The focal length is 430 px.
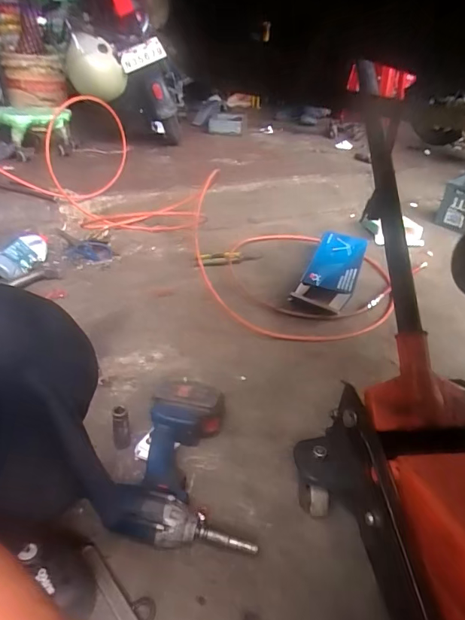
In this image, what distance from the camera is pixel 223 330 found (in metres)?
0.955

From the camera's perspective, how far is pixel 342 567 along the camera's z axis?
546 millimetres

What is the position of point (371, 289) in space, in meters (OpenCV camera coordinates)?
(0.359, -0.053, 1.101)

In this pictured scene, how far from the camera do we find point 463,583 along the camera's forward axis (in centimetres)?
38.7

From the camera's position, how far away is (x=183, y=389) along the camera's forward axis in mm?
685

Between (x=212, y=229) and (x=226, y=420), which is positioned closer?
(x=226, y=420)

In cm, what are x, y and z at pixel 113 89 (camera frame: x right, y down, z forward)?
(-50.9, -94.6, 183.3)

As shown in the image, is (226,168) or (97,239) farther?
(226,168)

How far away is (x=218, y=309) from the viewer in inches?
39.26

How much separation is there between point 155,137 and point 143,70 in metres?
0.913

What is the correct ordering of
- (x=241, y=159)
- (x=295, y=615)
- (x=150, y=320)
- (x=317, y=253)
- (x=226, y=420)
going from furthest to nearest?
(x=241, y=159), (x=317, y=253), (x=150, y=320), (x=226, y=420), (x=295, y=615)

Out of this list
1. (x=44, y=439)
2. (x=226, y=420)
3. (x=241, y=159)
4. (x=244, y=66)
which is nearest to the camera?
(x=44, y=439)

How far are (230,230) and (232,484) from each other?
0.914m

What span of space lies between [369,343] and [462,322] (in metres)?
0.254

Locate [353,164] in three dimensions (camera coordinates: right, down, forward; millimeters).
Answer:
(599, -722, 2116)

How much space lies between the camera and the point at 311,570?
54.7cm

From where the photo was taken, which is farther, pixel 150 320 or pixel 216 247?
pixel 216 247

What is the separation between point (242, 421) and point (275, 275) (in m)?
0.474

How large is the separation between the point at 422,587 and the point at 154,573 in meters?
0.311

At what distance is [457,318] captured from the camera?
1010mm

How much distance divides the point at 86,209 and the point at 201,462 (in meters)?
0.966

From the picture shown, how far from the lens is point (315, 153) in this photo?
7.468 ft

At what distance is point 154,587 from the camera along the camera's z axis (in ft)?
1.707
